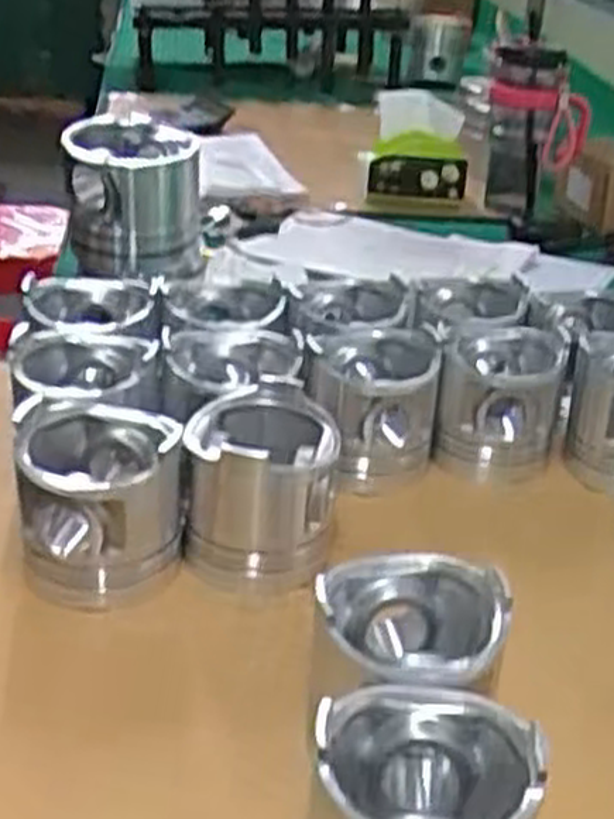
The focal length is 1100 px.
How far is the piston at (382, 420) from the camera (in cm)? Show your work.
Edges: (373, 329), (373, 493)
Actual size ~ 10.5 cm
Apparent size = 493 - 329 = 164 px
Depth = focal length * actual size / apparent size = 1100 * 10.5 / 164 = 70.4 cm
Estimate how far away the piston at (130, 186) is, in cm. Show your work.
Edges: (130, 115), (130, 278)
Actual size ~ 14.2 cm
Apparent size = 278 - 115 = 163 px
Depth = focal length * actual size / apparent size = 1100 * 14.2 / 163 = 95.8 cm
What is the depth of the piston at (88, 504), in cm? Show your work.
Edges: (98, 402), (98, 609)
Actual size ~ 11.0 cm
Apparent size = 609 - 402 = 207 px
Depth = focal length * actual size / apparent size = 1100 * 11.0 / 207 = 58.5 cm
